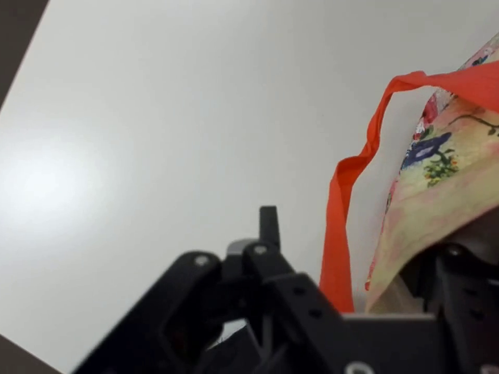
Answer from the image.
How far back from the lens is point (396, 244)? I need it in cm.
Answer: 13.8 centimeters
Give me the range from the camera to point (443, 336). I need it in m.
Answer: 0.088 meters
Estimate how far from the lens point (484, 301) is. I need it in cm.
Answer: 9.1 centimeters
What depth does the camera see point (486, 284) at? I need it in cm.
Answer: 9.9 centimeters
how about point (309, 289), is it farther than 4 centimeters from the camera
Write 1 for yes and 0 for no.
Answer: 1
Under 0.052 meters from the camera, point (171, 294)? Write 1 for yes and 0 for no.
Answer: 0
